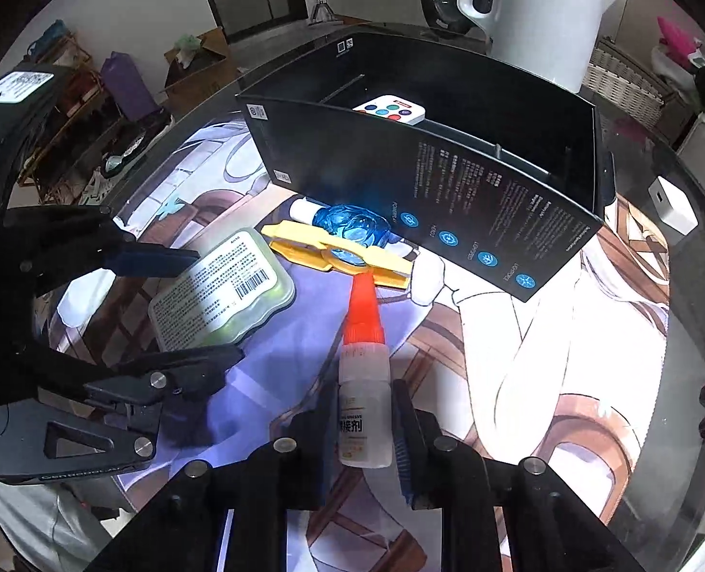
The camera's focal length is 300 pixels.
**How much greater is the camera distance to the surface at 614,358 than to the surface at 520,487? A rough figure will do.**
6 cm.

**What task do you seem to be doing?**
I seem to be picking up small items from the table, perhaps to put them in the open box.

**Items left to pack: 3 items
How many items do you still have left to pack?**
3 items

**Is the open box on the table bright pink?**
No, the open box on the table is black.

**Please determine how far apart the red cap located at 364,317 and the white remote located at 390,109 are. A rough figure will do.**
14 cm.

**In terms of distance from the camera, does the surface at 315,355 exceed the surface at 376,353? (yes/no)**
Yes.

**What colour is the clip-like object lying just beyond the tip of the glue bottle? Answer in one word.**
Yellow

